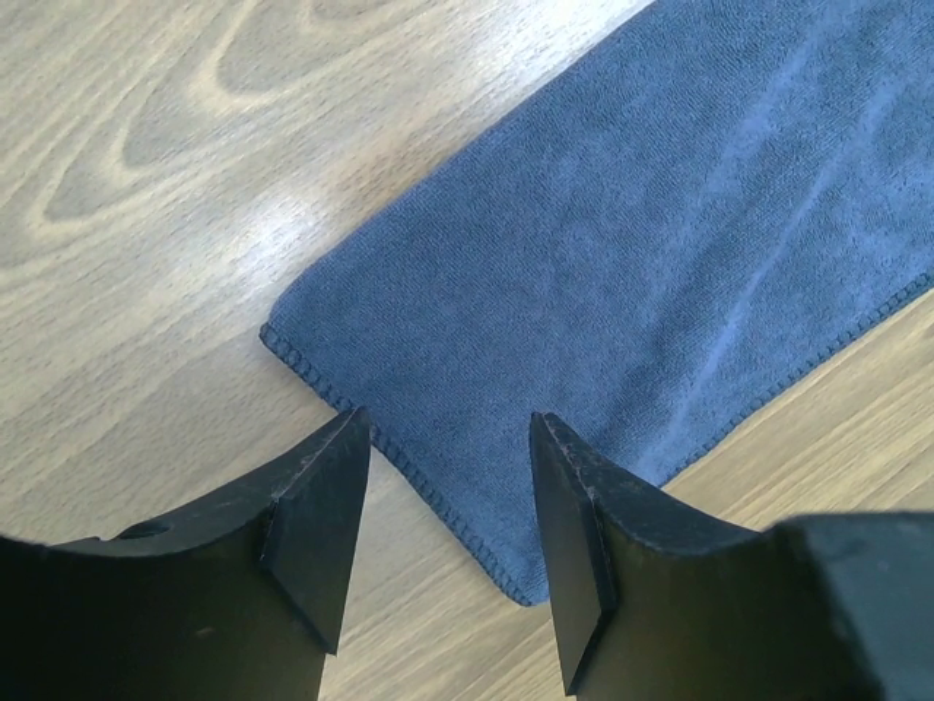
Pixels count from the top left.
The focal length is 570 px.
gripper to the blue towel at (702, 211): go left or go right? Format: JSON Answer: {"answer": "right"}
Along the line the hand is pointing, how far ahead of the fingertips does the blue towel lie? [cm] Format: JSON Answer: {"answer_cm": 7.7}
